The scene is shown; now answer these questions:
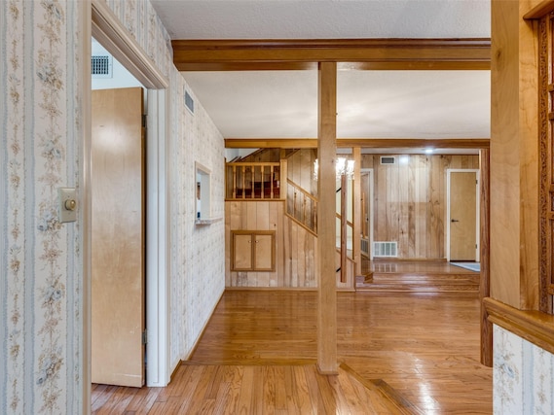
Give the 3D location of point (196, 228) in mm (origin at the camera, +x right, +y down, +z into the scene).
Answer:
(-846, 222, 2833)

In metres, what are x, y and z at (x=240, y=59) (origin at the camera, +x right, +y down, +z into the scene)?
(-0.28, -1.12, 2.07)

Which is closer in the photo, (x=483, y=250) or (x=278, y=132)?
(x=483, y=250)

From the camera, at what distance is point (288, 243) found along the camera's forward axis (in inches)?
190

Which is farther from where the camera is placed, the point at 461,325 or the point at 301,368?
the point at 461,325

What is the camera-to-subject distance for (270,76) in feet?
8.36

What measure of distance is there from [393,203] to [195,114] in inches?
205

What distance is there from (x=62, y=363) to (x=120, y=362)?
108 centimetres

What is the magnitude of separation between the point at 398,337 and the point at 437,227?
4239 millimetres

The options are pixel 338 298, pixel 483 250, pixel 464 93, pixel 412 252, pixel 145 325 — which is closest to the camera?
pixel 145 325

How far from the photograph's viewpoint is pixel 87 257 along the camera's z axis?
105 centimetres

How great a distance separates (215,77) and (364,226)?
5.11 m

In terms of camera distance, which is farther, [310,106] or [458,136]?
[458,136]

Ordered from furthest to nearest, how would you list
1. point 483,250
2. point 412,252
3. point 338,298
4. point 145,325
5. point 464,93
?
1. point 412,252
2. point 338,298
3. point 464,93
4. point 483,250
5. point 145,325

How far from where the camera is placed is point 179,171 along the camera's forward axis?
7.27 feet

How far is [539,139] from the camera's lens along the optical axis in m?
0.83

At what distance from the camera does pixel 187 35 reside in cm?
201

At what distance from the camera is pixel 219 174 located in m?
4.44

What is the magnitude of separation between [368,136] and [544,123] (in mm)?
4289

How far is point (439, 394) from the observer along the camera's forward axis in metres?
2.22

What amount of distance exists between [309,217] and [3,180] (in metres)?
5.20

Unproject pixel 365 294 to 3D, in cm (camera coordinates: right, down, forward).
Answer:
(148, 147, 465)

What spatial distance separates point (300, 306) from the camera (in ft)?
13.2
